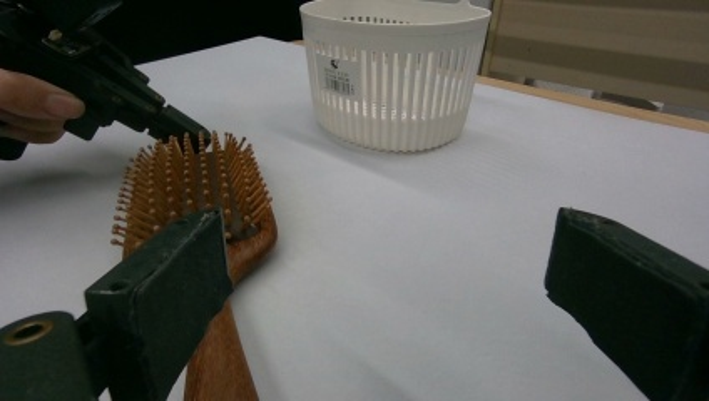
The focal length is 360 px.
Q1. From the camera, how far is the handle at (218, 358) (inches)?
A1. It's roughly 5.2 in from the lens.

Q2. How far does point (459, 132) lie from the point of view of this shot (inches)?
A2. It's roughly 12.7 in from the lens.

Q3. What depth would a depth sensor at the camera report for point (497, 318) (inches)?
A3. 6.9 in.

